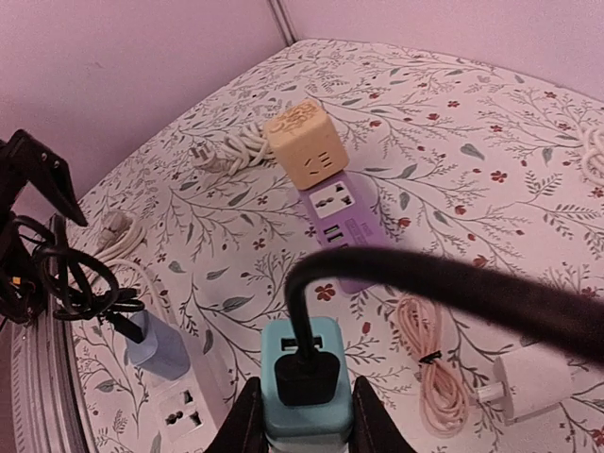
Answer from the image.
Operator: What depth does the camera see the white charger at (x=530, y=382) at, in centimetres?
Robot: 13.9 centimetres
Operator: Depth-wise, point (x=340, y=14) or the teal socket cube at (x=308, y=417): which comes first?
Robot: the teal socket cube at (x=308, y=417)
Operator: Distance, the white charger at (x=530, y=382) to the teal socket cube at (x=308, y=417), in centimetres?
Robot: 15.3 centimetres
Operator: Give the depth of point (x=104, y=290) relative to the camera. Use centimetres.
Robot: 36.2 centimetres
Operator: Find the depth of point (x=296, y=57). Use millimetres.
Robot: 645 millimetres
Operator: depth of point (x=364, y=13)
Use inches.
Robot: 20.7 inches
